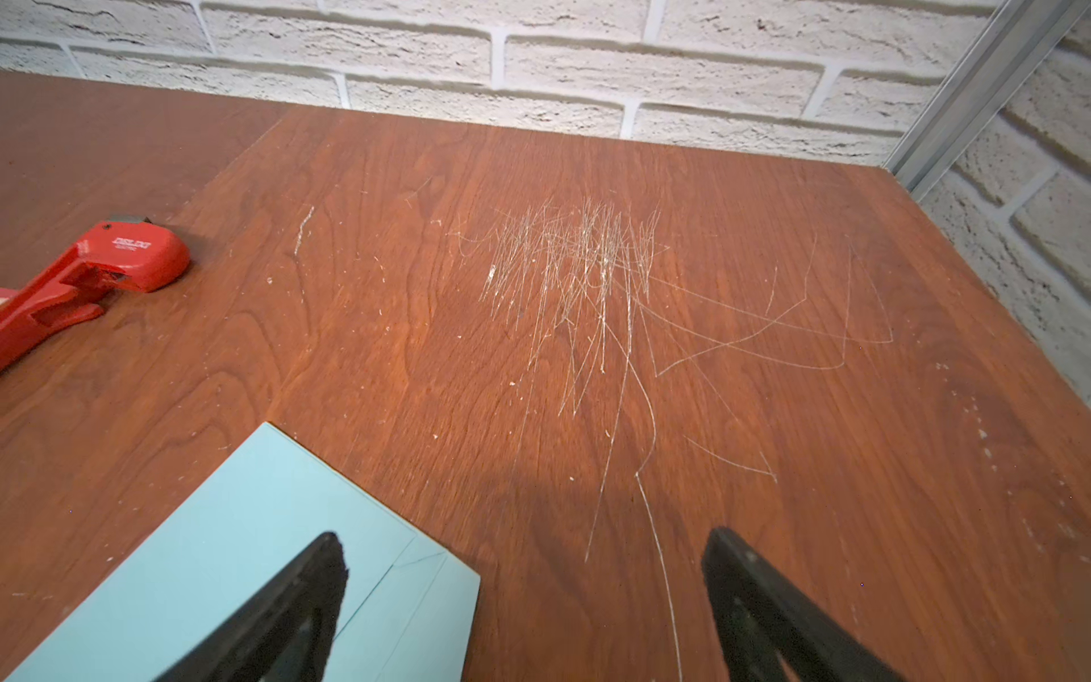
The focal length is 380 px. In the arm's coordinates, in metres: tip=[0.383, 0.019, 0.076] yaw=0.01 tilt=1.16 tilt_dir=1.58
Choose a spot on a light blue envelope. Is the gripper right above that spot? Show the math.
Light blue envelope: pixel (236, 561)
Where the gripper would land: (516, 596)
Gap right in the image ~ -0.113 m
Gap up in the image ~ 0.011 m
Image right, in the arm's axes = (cos(yaw), sin(yaw)) = (cos(0.01), sin(0.01)) = (1.000, 0.010)
Image up, in the arm's axes = (-sin(yaw), cos(yaw)) = (-0.010, 1.000)
Move = gap right * image right + gap up * image up = -0.113 * (1.000, 0.010) + 0.011 * (-0.010, 1.000) = (-0.113, 0.010) m
Goal = tip + move = (0.383, 0.019) + (-0.113, 0.010) = (0.270, 0.029) m
Distance to move = sqrt((-0.113)**2 + 0.010**2) = 0.113 m
Lined up (within 0.02 m)? 0.113 >= 0.02, so no
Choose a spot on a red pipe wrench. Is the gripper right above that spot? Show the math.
Red pipe wrench: pixel (88, 271)
Where the gripper would land: (516, 596)
Gap right in the image ~ -0.252 m
Gap up in the image ~ 0.149 m
Image right, in the arm's axes = (cos(yaw), sin(yaw)) = (cos(0.01), sin(0.01)) = (1.000, 0.010)
Image up, in the arm's axes = (-sin(yaw), cos(yaw)) = (-0.010, 1.000)
Move = gap right * image right + gap up * image up = -0.252 * (1.000, 0.010) + 0.149 * (-0.010, 1.000) = (-0.253, 0.146) m
Goal = tip + move = (0.383, 0.019) + (-0.253, 0.146) = (0.130, 0.165) m
Distance to move = sqrt((-0.253)**2 + 0.146**2) = 0.292 m
Lined up (within 0.02 m)? 0.292 >= 0.02, so no
